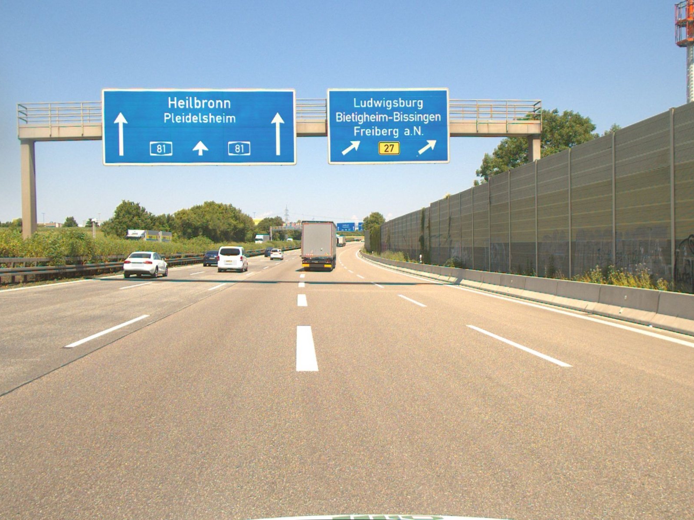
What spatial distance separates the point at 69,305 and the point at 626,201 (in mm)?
17570

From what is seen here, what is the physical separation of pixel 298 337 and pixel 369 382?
4572 millimetres

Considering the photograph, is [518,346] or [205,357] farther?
[518,346]

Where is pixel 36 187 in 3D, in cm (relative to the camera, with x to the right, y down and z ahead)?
(-1525, -340, 3442)

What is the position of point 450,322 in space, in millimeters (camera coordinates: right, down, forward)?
(2435, 1399, 16425)

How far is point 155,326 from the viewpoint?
14381 mm

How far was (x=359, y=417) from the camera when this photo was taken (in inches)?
261

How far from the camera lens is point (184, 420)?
645 cm

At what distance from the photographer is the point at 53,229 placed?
34632 mm

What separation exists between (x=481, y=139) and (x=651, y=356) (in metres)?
25.5

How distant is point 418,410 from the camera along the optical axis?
6988 millimetres

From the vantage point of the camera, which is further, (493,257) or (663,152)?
(493,257)

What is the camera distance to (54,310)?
1791 centimetres

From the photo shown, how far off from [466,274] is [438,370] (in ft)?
94.7

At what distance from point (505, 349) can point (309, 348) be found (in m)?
3.30

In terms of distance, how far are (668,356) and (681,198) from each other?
9.86 metres

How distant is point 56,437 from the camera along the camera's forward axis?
5800 millimetres

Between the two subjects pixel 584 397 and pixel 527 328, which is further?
pixel 527 328

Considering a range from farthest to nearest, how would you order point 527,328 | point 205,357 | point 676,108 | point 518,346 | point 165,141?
point 165,141 → point 676,108 → point 527,328 → point 518,346 → point 205,357

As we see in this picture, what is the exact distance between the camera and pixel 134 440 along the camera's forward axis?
5783 millimetres

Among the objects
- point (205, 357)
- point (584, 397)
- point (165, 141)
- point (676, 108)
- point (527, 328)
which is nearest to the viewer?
point (584, 397)

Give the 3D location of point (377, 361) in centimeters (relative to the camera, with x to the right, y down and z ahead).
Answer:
(44, 141, 1023)

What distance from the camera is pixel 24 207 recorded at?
111ft
